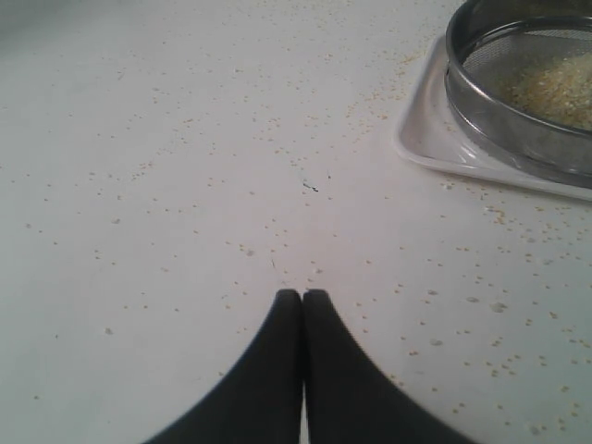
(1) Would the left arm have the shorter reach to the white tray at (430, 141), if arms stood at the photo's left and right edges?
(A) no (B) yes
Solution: (A)
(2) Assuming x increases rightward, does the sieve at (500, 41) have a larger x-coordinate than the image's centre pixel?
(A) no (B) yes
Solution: (B)
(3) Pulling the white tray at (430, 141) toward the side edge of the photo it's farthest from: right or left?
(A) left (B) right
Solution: (A)
